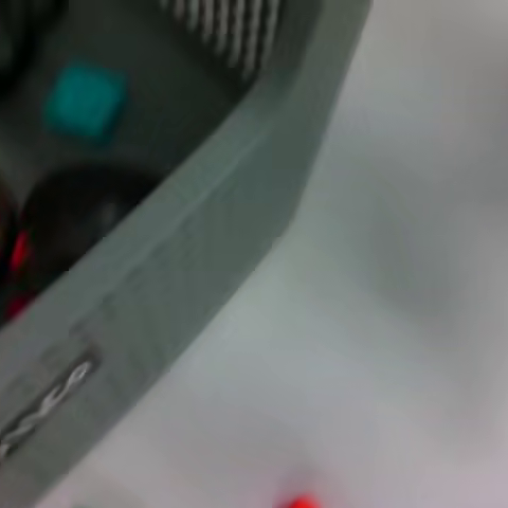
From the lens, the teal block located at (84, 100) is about 0.358 m away.
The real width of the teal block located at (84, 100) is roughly 0.040 m.
